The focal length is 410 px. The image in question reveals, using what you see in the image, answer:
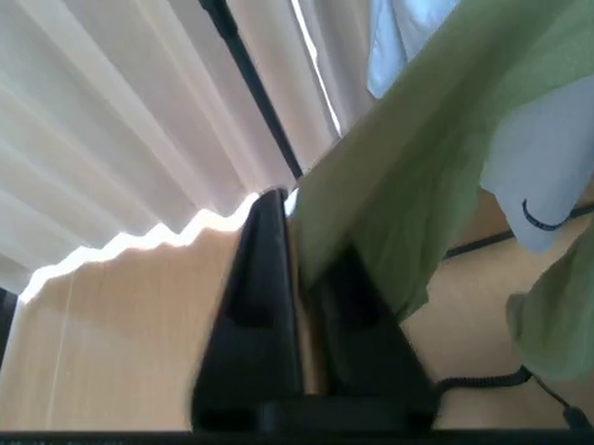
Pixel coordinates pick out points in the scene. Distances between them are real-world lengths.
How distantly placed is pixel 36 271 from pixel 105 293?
36.6 centimetres

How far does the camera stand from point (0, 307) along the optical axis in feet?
4.906

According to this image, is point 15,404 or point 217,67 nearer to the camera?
point 217,67

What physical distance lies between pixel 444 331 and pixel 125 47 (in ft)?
3.140

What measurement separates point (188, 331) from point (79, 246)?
56.0cm

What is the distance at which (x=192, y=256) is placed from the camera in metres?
1.367

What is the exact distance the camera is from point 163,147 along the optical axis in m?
1.097

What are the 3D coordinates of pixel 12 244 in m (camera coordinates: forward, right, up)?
(1.335, -0.993, -0.076)

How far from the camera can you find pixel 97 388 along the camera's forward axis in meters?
1.236

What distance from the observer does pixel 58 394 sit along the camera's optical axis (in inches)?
50.25

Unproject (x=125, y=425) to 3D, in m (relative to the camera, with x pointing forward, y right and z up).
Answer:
(1.139, -0.498, -0.592)

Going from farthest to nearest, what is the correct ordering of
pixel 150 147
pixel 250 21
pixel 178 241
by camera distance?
pixel 178 241
pixel 150 147
pixel 250 21

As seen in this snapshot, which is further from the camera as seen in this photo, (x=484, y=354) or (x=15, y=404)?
(x=15, y=404)

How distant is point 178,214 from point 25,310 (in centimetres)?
77.4

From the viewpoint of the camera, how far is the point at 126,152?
3.544ft

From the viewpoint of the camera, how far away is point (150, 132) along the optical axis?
104.0 cm

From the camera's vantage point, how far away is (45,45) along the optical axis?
0.791m

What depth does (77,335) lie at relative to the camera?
4.467ft

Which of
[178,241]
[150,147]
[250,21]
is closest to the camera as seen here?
[250,21]

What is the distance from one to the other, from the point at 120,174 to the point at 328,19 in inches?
27.75

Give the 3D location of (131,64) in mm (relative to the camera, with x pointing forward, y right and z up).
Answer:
(866, -364, 348)

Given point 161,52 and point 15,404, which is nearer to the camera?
point 161,52

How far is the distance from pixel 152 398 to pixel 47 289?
71.3cm
